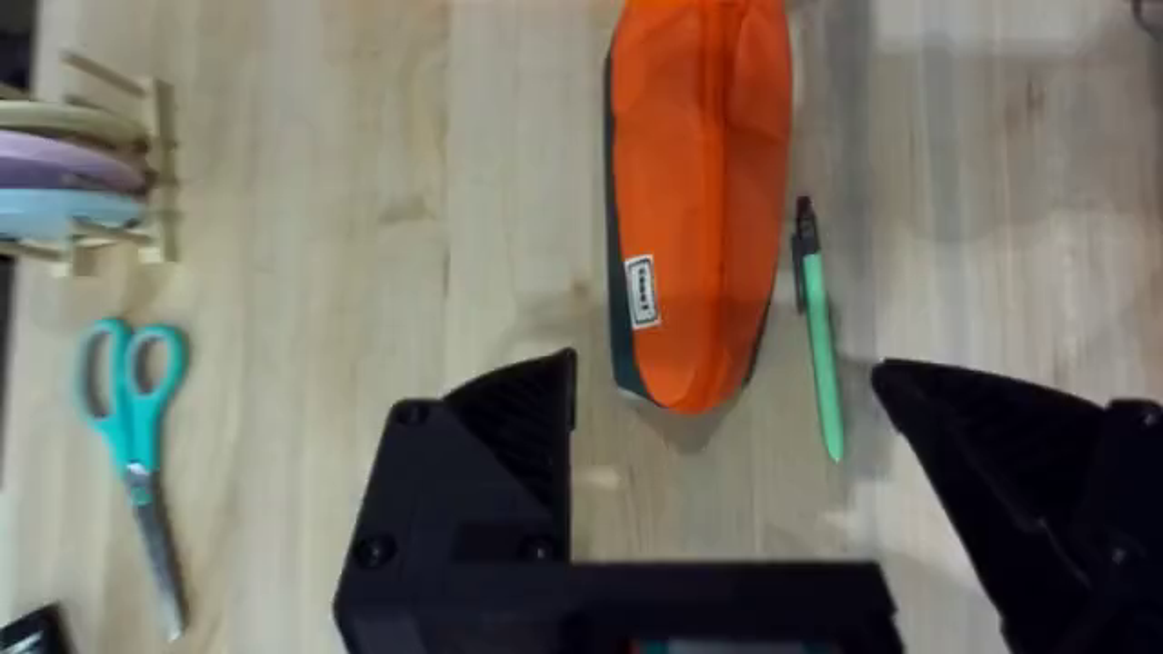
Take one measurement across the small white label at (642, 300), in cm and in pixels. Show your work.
Real size ≈ 3.9 cm
Edge pixels: (636, 256), (647, 328)
Apparent size = √((647 - 636)² + (328 - 256)²) = 73 px
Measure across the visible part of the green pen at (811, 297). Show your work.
Real size ≈ 14.7 cm
Edge pixels: (799, 199), (832, 458)
Apparent size = √((832 - 799)² + (458 - 199)²) = 261 px
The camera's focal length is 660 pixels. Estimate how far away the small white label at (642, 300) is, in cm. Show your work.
Depth = focal length × real size / apparent size = 660 × 3.9 / 73 = 35.3 cm
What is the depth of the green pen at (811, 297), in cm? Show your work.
Depth = focal length × real size / apparent size = 660 × 14.7 / 261 = 37.2 cm
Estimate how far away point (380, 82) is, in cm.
43.4
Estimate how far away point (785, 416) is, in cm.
37.1
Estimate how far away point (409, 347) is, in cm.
41.1
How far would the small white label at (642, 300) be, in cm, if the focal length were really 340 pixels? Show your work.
Depth = focal length × real size / apparent size = 340 × 3.9 / 73 = 18.2 cm
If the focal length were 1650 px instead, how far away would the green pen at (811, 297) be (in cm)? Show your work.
Depth = focal length × real size / apparent size = 1650 × 14.7 / 261 = 92.9 cm
